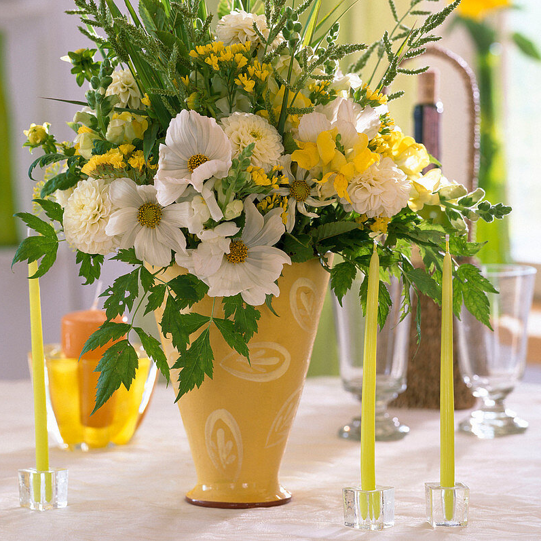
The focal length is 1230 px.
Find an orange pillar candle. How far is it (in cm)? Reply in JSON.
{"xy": [87, 363], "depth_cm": 124.7}
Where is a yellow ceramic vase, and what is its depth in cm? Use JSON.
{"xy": [252, 396], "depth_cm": 104.6}
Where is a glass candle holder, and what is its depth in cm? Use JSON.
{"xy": [81, 400], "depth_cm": 125.9}
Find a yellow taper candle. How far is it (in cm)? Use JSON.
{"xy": [446, 375], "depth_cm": 101.0}
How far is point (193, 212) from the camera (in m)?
0.975
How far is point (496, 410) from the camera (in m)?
1.349
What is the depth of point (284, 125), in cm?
102.9
